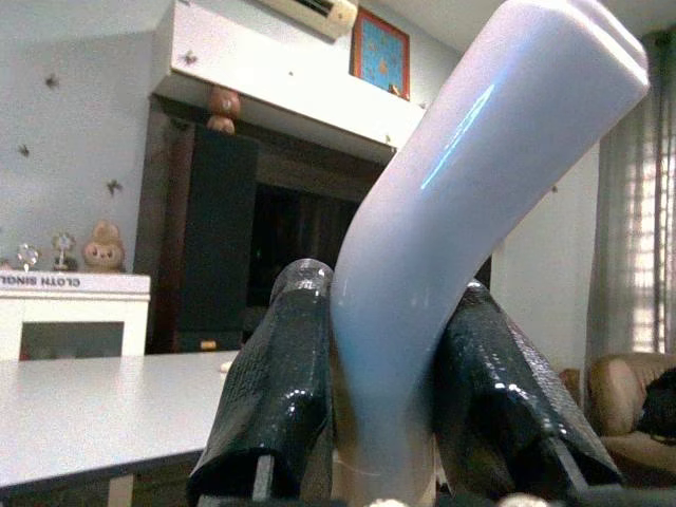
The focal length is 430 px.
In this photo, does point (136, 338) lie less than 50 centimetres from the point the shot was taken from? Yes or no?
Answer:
No
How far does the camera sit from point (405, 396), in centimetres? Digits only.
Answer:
7.0
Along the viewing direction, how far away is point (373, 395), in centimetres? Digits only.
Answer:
7.0
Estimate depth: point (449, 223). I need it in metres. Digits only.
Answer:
0.063
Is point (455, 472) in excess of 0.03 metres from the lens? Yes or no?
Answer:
Yes
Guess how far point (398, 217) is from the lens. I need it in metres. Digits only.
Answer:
0.065
